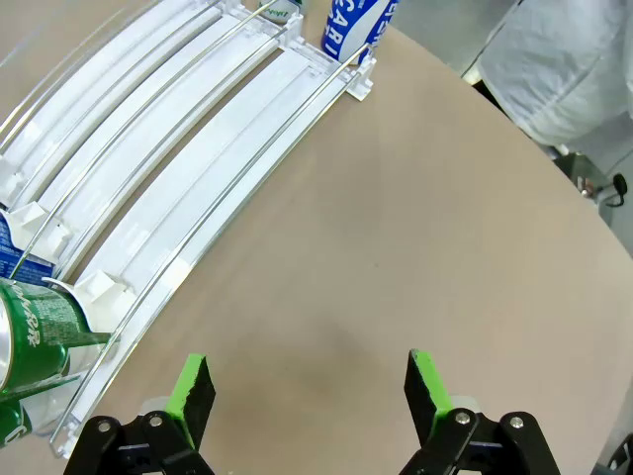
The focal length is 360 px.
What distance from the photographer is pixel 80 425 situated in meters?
0.201

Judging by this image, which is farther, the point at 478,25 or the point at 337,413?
the point at 478,25

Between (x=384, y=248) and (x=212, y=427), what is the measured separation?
0.184m

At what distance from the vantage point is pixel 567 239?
0.311m

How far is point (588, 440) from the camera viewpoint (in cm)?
27.5

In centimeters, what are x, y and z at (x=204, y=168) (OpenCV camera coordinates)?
(-8.4, -5.8, 25.5)

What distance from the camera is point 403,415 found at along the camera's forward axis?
25.1 centimetres

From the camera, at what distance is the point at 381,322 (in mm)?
262

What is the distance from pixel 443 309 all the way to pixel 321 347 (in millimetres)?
102

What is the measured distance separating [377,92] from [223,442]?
0.312 meters

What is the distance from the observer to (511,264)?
292 mm

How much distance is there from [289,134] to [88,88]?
0.188 metres

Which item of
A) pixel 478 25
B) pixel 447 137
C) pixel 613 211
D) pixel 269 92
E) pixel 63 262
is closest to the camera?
pixel 63 262

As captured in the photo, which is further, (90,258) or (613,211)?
(613,211)

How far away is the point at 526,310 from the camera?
28.7 cm

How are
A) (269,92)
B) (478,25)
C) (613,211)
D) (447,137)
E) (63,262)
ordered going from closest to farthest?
(63,262), (269,92), (447,137), (613,211), (478,25)

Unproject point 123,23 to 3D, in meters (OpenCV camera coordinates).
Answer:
(-0.197, -0.226, 0.276)

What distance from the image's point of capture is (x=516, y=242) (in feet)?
0.976

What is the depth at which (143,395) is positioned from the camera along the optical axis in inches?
8.74

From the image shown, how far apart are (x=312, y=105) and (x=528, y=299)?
25.7 centimetres

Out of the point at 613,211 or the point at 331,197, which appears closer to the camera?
the point at 331,197

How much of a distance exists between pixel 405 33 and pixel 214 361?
1.678 meters

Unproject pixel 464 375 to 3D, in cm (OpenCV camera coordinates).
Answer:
(11.9, 10.5, 26.5)
